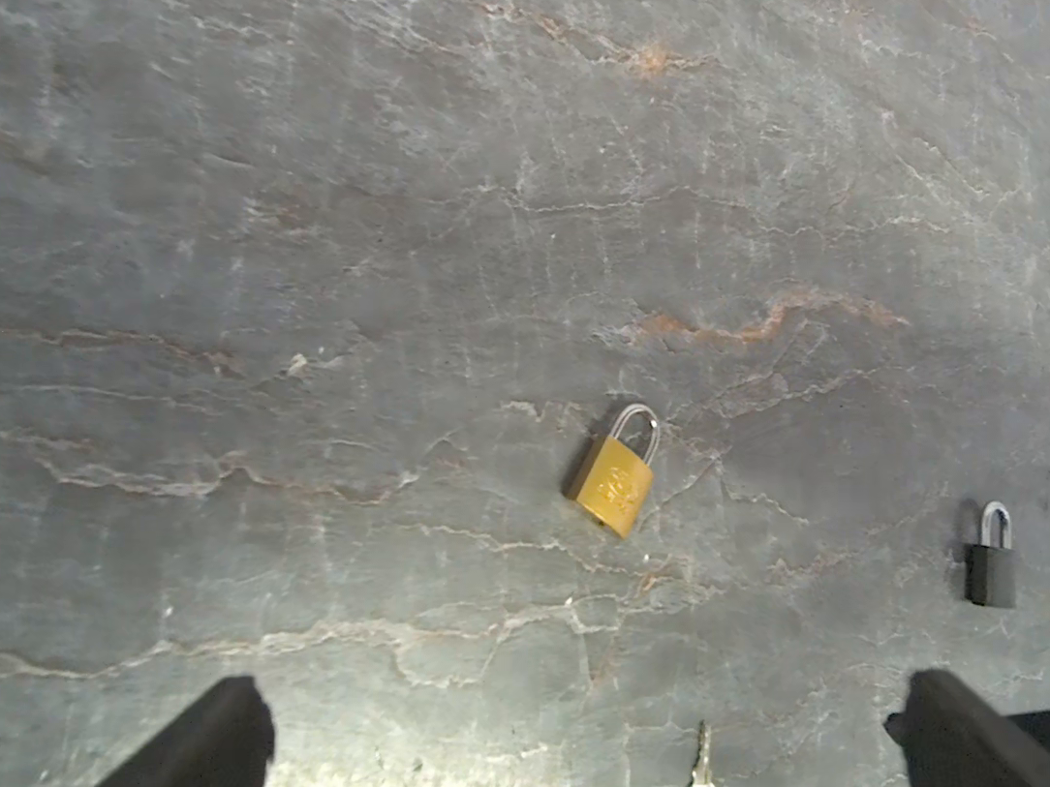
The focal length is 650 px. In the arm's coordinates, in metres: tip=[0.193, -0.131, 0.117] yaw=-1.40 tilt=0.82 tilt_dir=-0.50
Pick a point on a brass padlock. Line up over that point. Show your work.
Brass padlock: pixel (613, 480)
Spot straight below the gripper: (352, 589)
Offset right in the picture ~ 0.082 m
Offset up in the picture ~ 0.026 m
Picture right, in the arm's axes = (cos(yaw), sin(yaw)) = (cos(-1.40), sin(-1.40)) = (0.170, -0.985)
Picture up, in the arm's axes = (-sin(yaw), cos(yaw)) = (0.985, 0.170)
Move = offset right * picture right + offset up * picture up = 0.082 * (0.170, -0.985) + 0.026 * (0.985, 0.170) = (0.040, -0.076) m
Target = tip + move = (0.193, -0.131) + (0.040, -0.076) = (0.233, -0.207) m
Distance to move = sqrt(0.040**2 + (-0.076)**2) = 0.086 m
Already lined up (within 0.02 m)? 0.086 >= 0.02, so no
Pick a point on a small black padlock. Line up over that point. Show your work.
Small black padlock: pixel (988, 557)
Spot straight below the gripper: (352, 589)
Offset right in the picture ~ 0.316 m
Offset up in the picture ~ -0.018 m, after correcting for the viewing angle (in raw pixels, the point is above the landing spot)
Picture right, in the arm's axes = (cos(yaw), sin(yaw)) = (cos(-1.40), sin(-1.40)) = (0.170, -0.985)
Picture up, in the arm's axes = (-sin(yaw), cos(yaw)) = (0.985, 0.170)
Move = offset right * picture right + offset up * picture up = 0.316 * (0.170, -0.985) + (-0.018) * (0.985, 0.170) = (0.036, -0.314) m
Target = tip + move = (0.193, -0.131) + (0.036, -0.314) = (0.229, -0.445) m
Distance to move = sqrt(0.036**2 + (-0.314)**2) = 0.316 m
Already lined up (within 0.02 m)? 0.316 >= 0.02, so no
